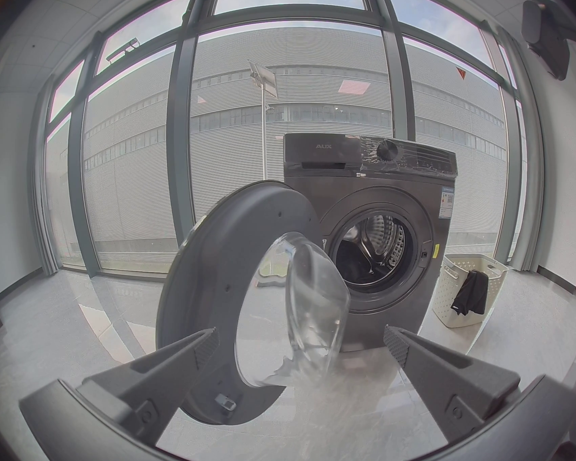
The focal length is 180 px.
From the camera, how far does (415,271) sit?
1.769 feet

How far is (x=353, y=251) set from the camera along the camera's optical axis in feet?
2.745

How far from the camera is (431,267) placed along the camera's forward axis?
20.68 inches

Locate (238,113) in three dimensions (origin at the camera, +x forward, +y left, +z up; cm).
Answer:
(103.6, 33.6, 77.5)

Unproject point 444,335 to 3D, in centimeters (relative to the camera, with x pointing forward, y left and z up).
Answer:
(61.0, -80.4, -53.5)

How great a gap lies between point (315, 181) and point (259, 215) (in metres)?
0.310

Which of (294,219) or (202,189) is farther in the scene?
(202,189)

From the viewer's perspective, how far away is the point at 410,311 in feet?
1.894

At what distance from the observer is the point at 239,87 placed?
0.995m

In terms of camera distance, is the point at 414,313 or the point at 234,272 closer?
the point at 234,272

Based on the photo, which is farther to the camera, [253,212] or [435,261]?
[435,261]

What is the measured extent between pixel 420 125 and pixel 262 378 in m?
1.556

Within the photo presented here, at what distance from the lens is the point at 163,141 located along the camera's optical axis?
0.977 m

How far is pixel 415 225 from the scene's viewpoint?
0.502m

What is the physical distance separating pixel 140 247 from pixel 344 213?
1.601 m

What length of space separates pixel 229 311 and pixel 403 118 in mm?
1322

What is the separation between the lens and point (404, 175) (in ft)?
1.491

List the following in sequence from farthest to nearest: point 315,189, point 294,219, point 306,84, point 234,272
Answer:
point 306,84, point 315,189, point 294,219, point 234,272

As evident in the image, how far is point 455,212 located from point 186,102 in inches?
87.29

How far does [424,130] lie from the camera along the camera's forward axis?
0.950 meters

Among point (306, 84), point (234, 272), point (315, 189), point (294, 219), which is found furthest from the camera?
point (306, 84)

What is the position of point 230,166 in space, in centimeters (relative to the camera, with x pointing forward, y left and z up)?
(110.9, 37.9, 42.3)

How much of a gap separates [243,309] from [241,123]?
1.198 metres
